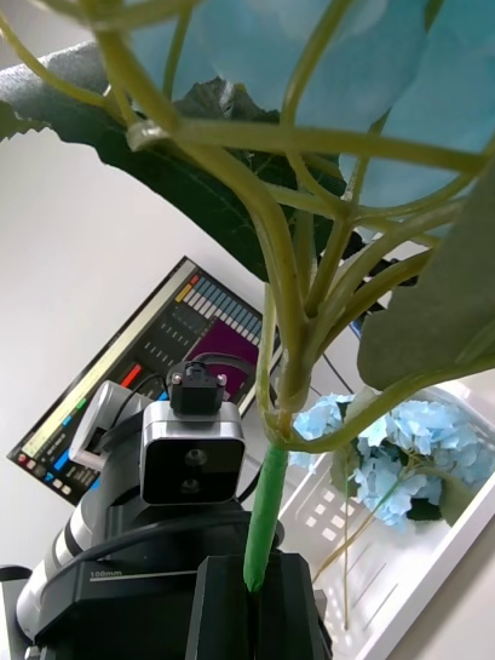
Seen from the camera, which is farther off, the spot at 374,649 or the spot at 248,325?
spot at 248,325
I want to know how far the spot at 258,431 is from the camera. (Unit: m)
2.31
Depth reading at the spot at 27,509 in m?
2.14
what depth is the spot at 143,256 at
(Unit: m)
2.29
